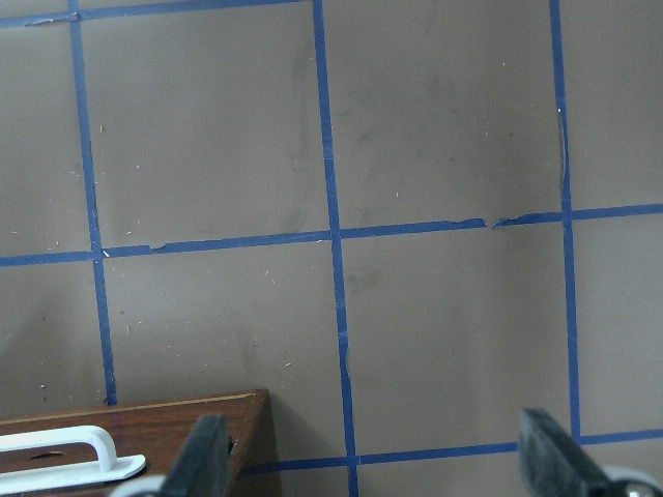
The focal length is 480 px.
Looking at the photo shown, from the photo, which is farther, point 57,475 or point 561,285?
point 561,285

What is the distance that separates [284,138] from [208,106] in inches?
3.24

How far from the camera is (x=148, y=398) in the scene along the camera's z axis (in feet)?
1.644

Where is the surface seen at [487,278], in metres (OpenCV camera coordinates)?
(0.160, 0.029, 0.497)

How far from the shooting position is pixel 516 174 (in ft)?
1.610

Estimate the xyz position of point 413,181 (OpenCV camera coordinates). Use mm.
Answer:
(83, -70, 490)

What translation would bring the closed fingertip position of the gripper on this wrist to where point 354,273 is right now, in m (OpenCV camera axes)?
(0.010, -0.033, 0.335)

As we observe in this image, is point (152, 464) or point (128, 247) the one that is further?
point (128, 247)

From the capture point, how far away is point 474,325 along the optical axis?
500 mm

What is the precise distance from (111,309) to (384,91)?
357mm

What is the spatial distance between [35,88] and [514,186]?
0.494 meters

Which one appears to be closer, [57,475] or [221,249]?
[57,475]

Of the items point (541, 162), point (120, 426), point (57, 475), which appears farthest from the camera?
point (541, 162)

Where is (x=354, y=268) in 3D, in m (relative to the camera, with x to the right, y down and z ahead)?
(0.023, 0.019, 0.495)

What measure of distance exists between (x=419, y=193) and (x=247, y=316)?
0.217 meters

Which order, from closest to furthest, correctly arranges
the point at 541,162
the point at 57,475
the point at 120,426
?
1. the point at 57,475
2. the point at 120,426
3. the point at 541,162

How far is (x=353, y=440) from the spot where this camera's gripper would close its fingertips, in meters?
0.374

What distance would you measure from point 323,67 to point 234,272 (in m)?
0.226

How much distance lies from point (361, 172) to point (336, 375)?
0.695 feet

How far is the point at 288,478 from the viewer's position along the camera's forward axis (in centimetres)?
50.8

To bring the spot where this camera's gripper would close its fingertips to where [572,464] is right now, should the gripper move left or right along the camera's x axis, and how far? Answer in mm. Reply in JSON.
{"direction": "right", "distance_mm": 44}

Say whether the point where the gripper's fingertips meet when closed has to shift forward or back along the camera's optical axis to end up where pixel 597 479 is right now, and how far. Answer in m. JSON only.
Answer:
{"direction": "back", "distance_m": 0.052}

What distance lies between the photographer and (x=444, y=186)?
49.1 centimetres

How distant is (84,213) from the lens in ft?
1.604

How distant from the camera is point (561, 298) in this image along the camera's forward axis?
499 mm

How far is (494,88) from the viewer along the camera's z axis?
485 millimetres

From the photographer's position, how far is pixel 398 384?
1.651 ft
